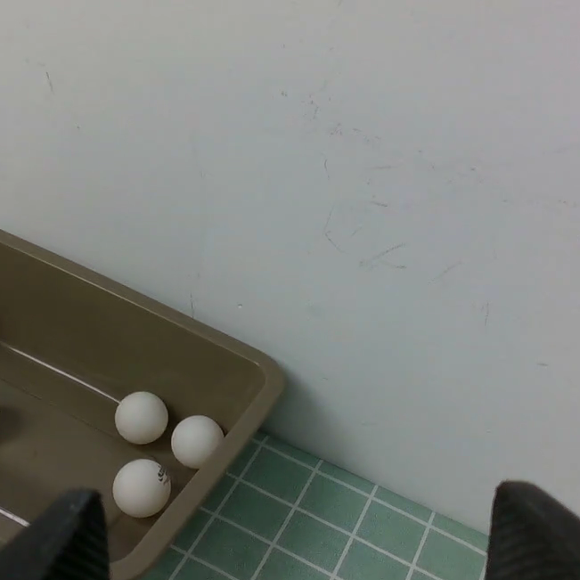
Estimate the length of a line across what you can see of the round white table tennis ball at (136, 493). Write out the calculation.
Physical size ≈ 3.9 cm
Endpoints: (121, 509), (162, 467)
Apparent size = sqrt((162 - 121)^2 + (509 - 467)^2) = 59 px
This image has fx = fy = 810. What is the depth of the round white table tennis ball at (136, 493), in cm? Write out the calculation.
Depth = focal length * physical size / apparent size = 810 * 3.9 / 59 = 53.5 cm
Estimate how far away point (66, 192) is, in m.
0.61
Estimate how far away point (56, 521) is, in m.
0.10
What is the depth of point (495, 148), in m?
0.46
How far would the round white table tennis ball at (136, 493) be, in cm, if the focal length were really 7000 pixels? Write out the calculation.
Depth = focal length * physical size / apparent size = 7000 * 3.9 / 59 = 462.7 cm
